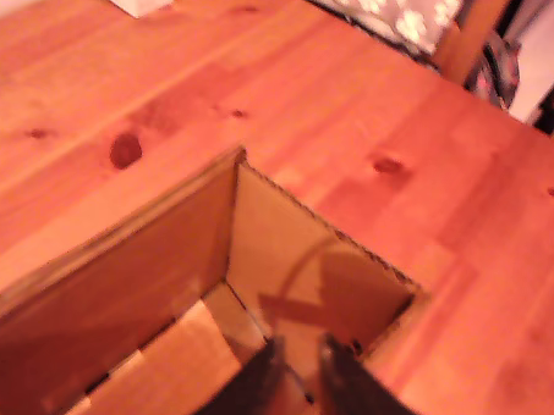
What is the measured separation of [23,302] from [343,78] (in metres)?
0.442

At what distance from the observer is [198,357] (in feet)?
1.027

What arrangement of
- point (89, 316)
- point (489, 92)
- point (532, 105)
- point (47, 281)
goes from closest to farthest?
point (47, 281) → point (89, 316) → point (489, 92) → point (532, 105)

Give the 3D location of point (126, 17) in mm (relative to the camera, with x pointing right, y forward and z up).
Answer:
(-156, 586, 198)

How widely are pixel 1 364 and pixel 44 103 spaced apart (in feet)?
1.106

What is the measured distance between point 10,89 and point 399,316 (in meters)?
0.422

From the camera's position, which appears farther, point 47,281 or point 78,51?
point 78,51

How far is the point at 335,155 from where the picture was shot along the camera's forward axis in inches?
19.88

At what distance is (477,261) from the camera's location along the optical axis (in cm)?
45.2

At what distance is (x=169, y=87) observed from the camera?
0.531 m

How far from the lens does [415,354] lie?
0.393 m

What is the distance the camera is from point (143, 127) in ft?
1.619

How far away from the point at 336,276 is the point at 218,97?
32.6 cm

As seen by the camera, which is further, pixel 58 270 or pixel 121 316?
pixel 121 316

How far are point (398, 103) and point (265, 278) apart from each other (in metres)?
0.329

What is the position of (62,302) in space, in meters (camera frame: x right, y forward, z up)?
(-0.084, 0.216, -0.037)

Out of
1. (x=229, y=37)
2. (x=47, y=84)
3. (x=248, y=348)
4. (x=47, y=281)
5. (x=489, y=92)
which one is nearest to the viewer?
(x=47, y=281)

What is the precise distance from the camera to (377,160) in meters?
0.509

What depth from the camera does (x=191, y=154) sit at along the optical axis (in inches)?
18.97

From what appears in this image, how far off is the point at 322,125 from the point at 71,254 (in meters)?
0.355

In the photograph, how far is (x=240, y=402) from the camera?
0.305 feet

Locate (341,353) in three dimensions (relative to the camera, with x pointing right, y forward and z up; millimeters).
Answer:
(14, 115, -31)

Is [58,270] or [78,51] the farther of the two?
[78,51]
